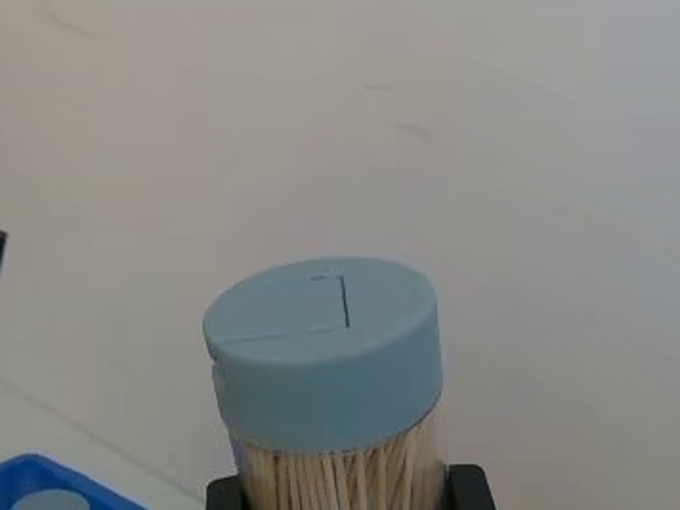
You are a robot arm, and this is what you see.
How far does the camera sit from point x=417, y=211? A rough figure will do.

approximately 49 cm

Does point x=285, y=182 lie beyond 97 cm of the camera? Return a boolean.

false

Please compute the straight-line distance between point x=598, y=239 and point x=480, y=432. A rough figure will do.

approximately 15 cm

Distance of point x=470, y=65 from camera < 93 cm? Return a boolean.

true

depth of point x=480, y=432
A rough figure will do.

approximately 48 cm

Camera distance of point x=279, y=298? A rough figure will do.

approximately 15 cm

